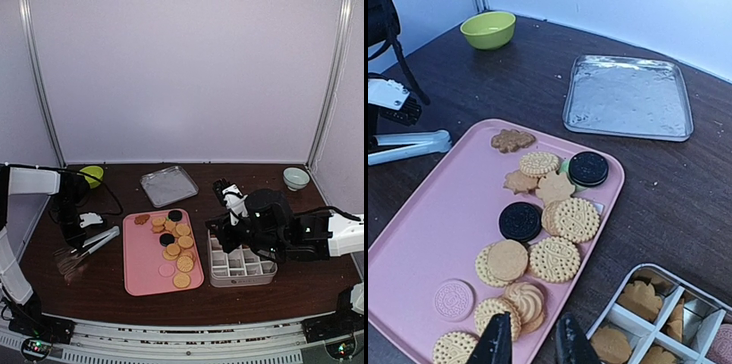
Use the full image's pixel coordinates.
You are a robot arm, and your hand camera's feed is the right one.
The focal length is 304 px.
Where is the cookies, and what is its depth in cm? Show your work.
Location: (554, 259)
Edge pixels: (529, 260), (580, 260)
Size in pixels = 580 - 529 = 51 px
True size ~ 4.8 cm
Depth = focal length * true size / size in pixels = 304 * 4.8 / 51 = 28.6 cm
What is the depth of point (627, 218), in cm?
31.7
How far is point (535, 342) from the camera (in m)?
0.242
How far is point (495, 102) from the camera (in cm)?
46.9
